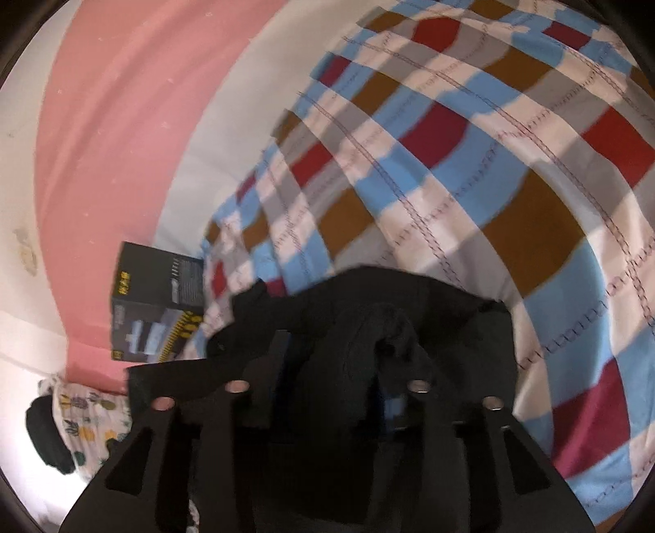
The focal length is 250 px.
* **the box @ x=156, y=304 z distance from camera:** 470 mm
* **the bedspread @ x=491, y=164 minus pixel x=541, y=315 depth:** 42 mm
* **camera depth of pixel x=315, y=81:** 388 mm
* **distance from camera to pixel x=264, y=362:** 94 mm
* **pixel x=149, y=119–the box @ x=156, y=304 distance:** 402 mm
